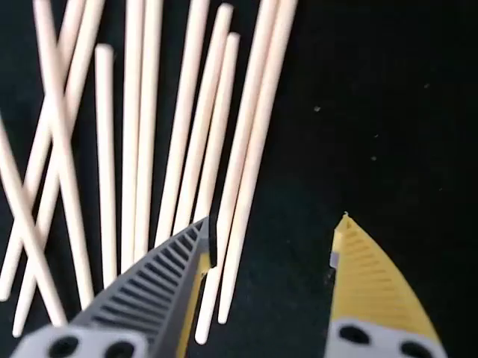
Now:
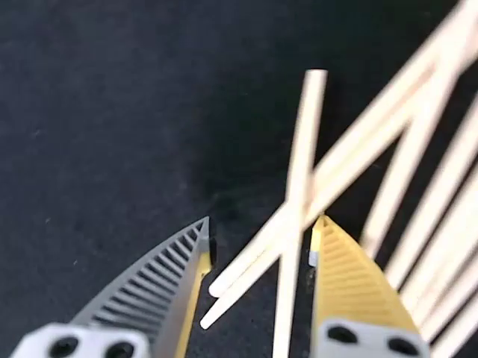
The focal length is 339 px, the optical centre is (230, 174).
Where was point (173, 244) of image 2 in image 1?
on the gripper
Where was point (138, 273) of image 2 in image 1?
on the gripper
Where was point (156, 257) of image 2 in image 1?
on the gripper
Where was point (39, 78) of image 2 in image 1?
out of view
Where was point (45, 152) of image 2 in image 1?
out of view
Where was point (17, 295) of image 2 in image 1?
out of view
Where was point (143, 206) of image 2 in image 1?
out of view
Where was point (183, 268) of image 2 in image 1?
on the gripper
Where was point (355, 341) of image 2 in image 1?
on the gripper
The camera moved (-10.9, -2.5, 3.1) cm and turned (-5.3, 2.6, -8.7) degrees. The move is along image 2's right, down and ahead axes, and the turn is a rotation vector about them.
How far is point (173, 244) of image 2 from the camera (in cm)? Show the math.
Same point in image 1: it moves with the camera, so can't triangulate
Depth ≈ 10.9 cm
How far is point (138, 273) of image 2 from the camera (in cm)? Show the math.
Same point in image 1: it moves with the camera, so can't triangulate
Depth ≈ 9.6 cm
